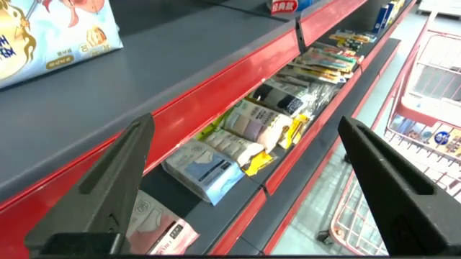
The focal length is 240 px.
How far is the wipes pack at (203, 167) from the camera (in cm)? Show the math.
Actual size: about 12.4 cm
Edges: (188, 188), (217, 151)
Apparent size = sqrt((217 - 188)^2 + (188 - 151)^2) = 47 px
Distance from the camera = focal length * actual size / apparent size = 240 * 12.4 / 47 = 63.3 cm
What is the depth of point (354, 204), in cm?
112.8
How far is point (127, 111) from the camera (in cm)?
18.5
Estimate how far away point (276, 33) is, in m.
0.306
